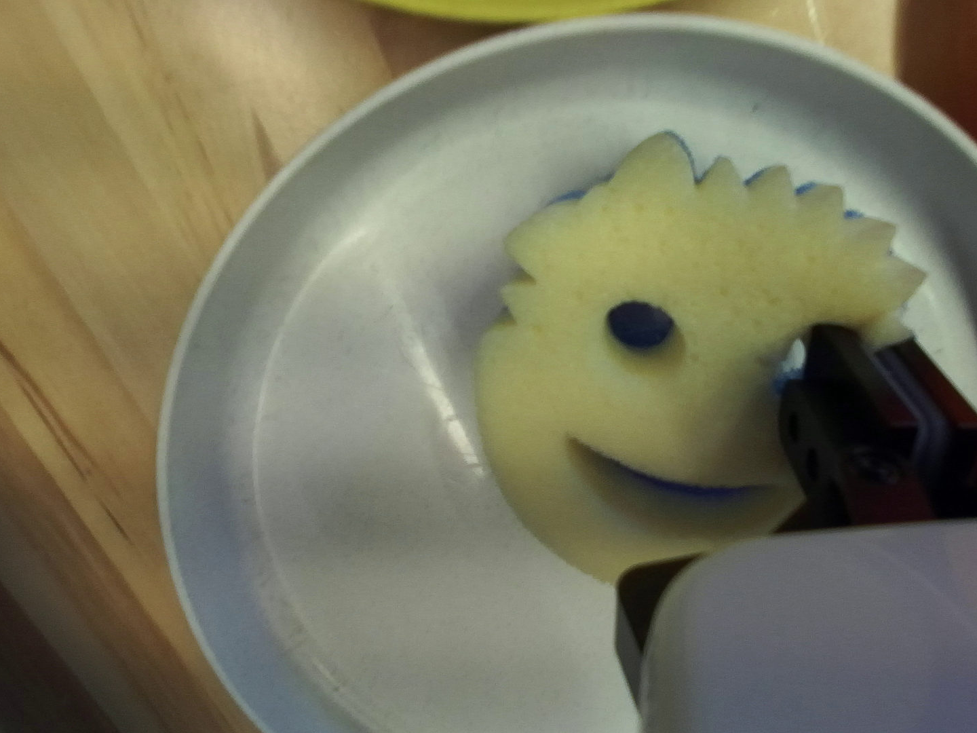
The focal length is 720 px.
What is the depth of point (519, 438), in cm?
16.4
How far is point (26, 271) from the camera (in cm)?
19.4
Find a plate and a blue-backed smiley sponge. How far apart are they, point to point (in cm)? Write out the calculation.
Plate: pixel (392, 617), depth ≈ 22.9 cm
Blue-backed smiley sponge: pixel (686, 268), depth ≈ 14.5 cm
Difference across the image ≈ 12.6 cm
Depth difference = 22.9 - 14.5 = 8.4 cm
Straight-line distance = sqrt(difference across the image^2 + depth difference^2) = sqrt(12.6^2 + 8.4^2) = 15.1 cm
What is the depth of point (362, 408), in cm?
20.7
